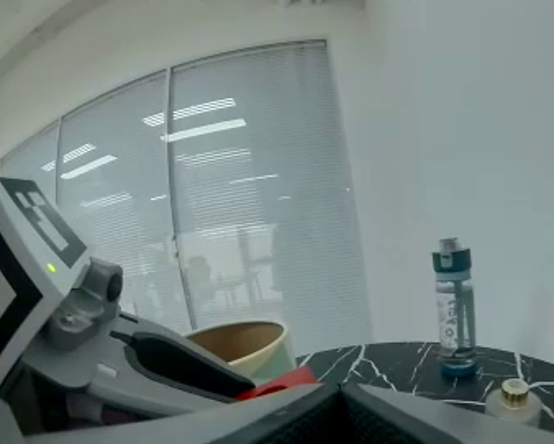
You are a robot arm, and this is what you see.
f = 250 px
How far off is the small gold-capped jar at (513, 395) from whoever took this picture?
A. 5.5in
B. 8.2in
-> A
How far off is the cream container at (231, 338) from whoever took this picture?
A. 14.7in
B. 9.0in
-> A
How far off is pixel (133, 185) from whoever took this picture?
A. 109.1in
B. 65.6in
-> B
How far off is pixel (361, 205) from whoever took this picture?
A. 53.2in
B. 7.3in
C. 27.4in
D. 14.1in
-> A
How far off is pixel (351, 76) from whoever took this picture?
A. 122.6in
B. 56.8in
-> B
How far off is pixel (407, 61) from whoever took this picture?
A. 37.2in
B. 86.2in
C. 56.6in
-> A
